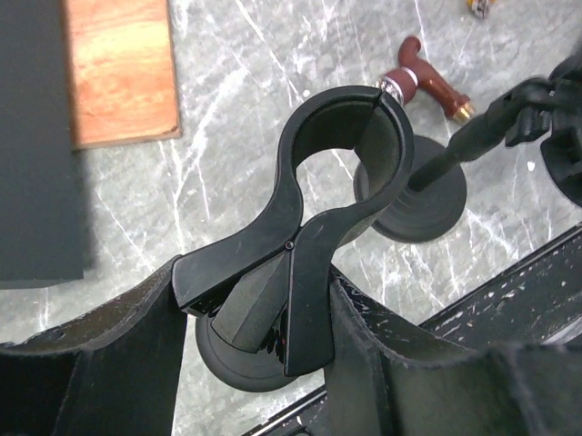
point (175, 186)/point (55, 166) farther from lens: Point (175, 186)
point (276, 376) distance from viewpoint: 34.1 cm
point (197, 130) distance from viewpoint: 39.4 cm
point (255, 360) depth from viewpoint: 34.0 cm
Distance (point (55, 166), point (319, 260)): 30.1 cm
